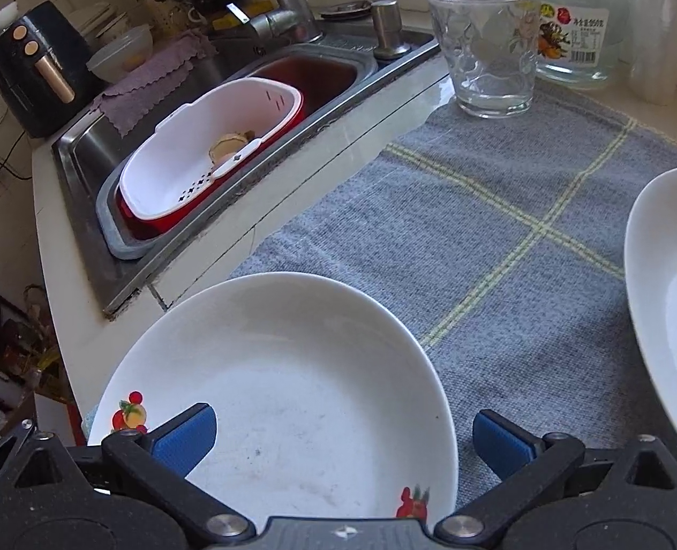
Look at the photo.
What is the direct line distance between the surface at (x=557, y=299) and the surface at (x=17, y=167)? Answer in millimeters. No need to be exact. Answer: roughly 1738 millimetres
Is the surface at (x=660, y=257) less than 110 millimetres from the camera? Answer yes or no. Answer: No
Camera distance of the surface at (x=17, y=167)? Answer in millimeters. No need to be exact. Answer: It's about 1151 millimetres away.
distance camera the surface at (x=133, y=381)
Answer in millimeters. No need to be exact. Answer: Its depth is about 190 millimetres.
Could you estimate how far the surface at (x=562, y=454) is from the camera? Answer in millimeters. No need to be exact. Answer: Estimated at 72 millimetres.
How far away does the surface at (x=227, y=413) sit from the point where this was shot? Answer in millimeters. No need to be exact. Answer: Its depth is about 184 millimetres.
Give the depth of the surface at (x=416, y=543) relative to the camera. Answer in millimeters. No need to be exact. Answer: Somewhere near 48 millimetres.
